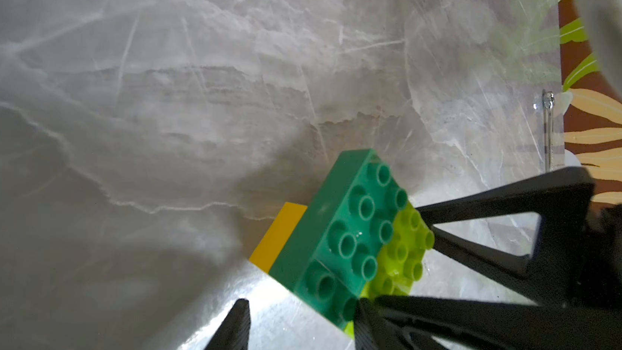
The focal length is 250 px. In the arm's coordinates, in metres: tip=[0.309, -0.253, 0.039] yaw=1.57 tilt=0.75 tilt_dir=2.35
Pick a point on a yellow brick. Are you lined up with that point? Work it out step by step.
Yellow brick: at (278, 237)
Spot straight below the gripper: (263, 285)
Error right in the image ≈ 0.002 m
Error up in the image ≈ 0.023 m
Image right, in the arm's axes = (cos(yaw), sin(yaw)) = (cos(1.57), sin(1.57)) = (0.001, 1.000)
Image up, in the arm's axes = (-sin(yaw), cos(yaw)) = (-1.000, 0.001)
Move = error right × image right + error up × image up = 0.002 × (0.001, 1.000) + 0.023 × (-1.000, 0.001) = (-0.023, 0.002) m
Target = tip + move = (0.309, -0.253) + (-0.023, 0.002) = (0.286, -0.251) m
Length of the move = √((-0.023)² + 0.002²) = 0.023 m
Lined up (within 0.02 m)? 0.023 ≥ 0.02, so no
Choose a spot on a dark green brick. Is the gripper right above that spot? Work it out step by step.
Dark green brick: at (347, 237)
Spot straight below the gripper: (263, 285)
Error right in the image ≈ 0.017 m
Error up in the image ≈ 0.026 m
Image right, in the arm's axes = (cos(yaw), sin(yaw)) = (cos(1.57), sin(1.57)) = (0.001, 1.000)
Image up, in the arm's axes = (-sin(yaw), cos(yaw)) = (-1.000, 0.001)
Move = error right × image right + error up × image up = 0.017 × (0.001, 1.000) + 0.026 × (-1.000, 0.001) = (-0.026, 0.017) m
Target = tip + move = (0.309, -0.253) + (-0.026, 0.017) = (0.283, -0.236) m
Length of the move = √((-0.026)² + 0.017²) = 0.031 m
Lined up (within 0.02 m)? 0.031 ≥ 0.02, so no
